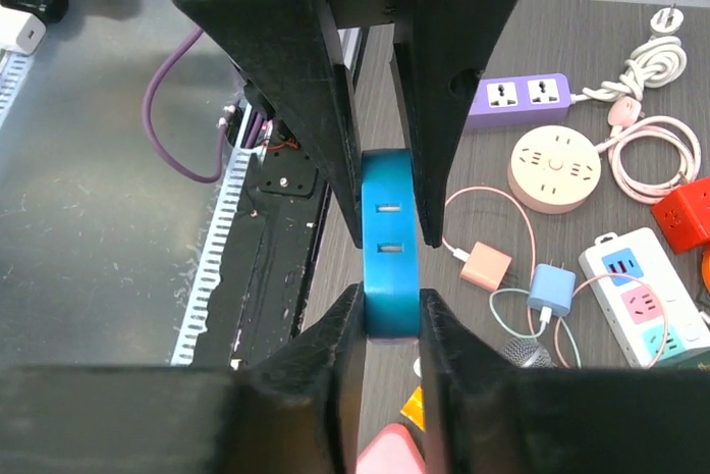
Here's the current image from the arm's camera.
Right now, the red cube socket is 43 cm from the gripper tips.
Right now, the white power strip at (629,254) is 39 cm from the gripper tips.
